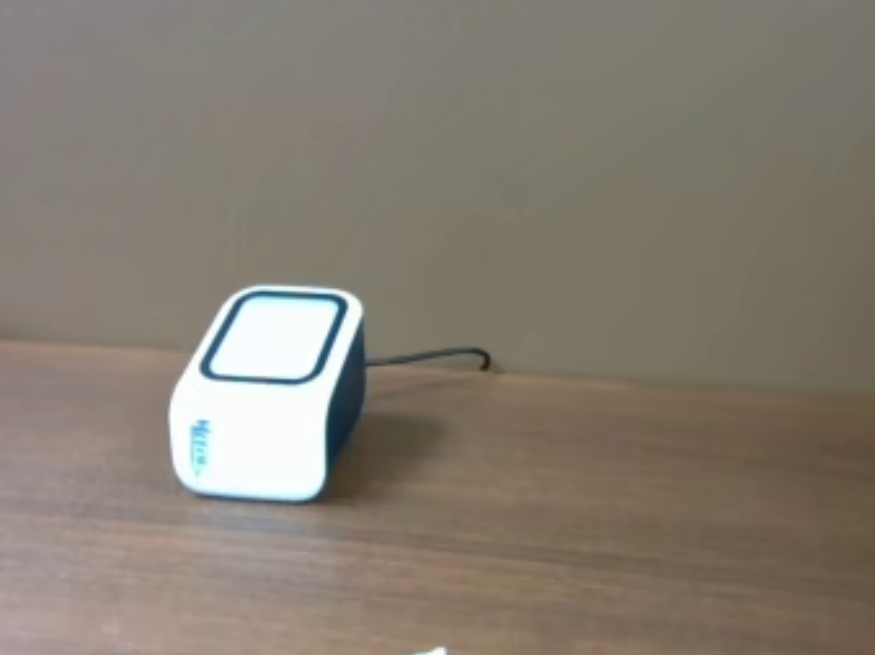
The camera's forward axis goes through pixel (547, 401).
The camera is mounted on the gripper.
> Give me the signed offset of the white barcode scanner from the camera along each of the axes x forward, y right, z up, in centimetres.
(45.5, -14.9, 0.8)
